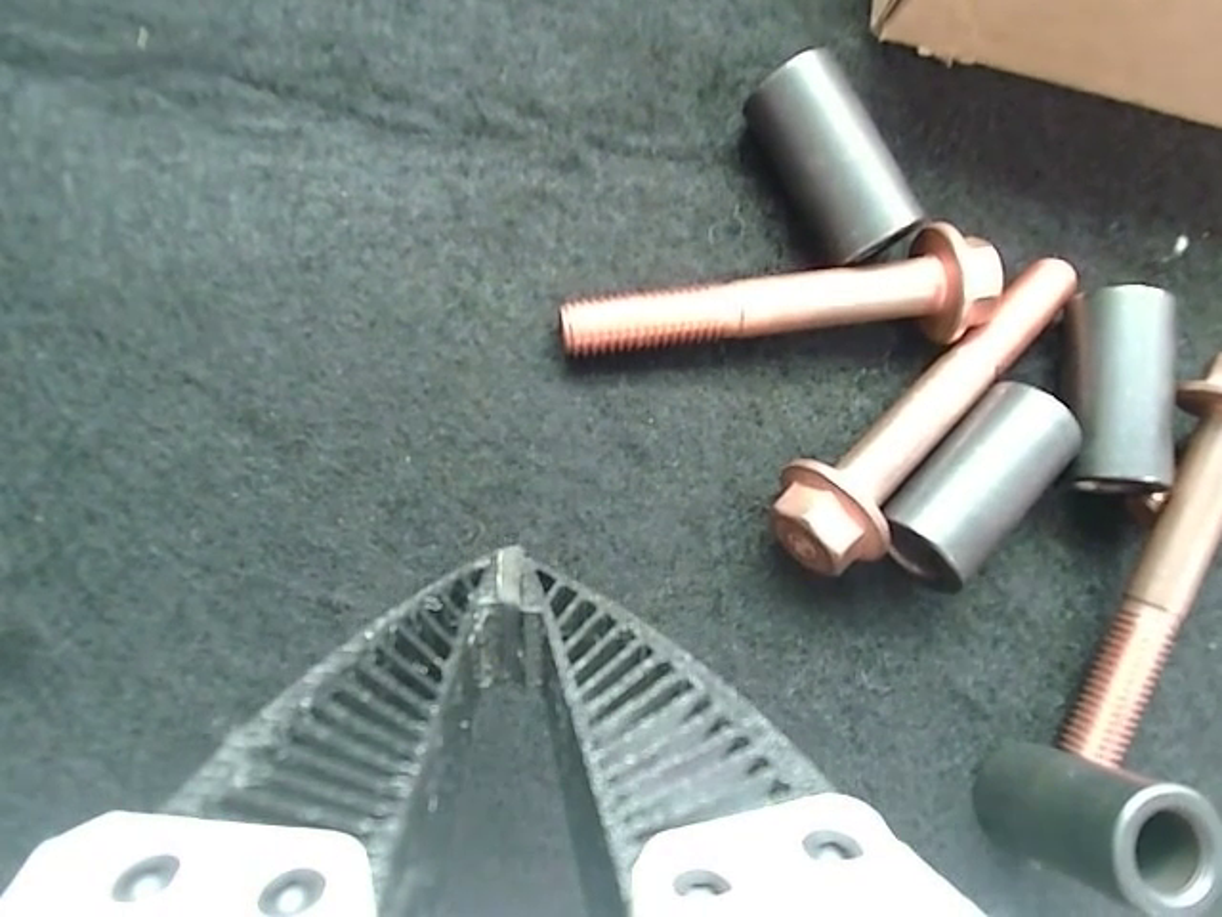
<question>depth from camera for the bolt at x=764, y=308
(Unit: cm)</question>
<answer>14.7 centimeters</answer>
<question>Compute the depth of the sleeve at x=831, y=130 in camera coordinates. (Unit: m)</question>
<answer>0.148 meters</answer>
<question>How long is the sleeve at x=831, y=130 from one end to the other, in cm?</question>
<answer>3.6 centimeters</answer>
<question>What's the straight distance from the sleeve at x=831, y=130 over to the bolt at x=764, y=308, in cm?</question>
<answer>3.2 centimeters</answer>
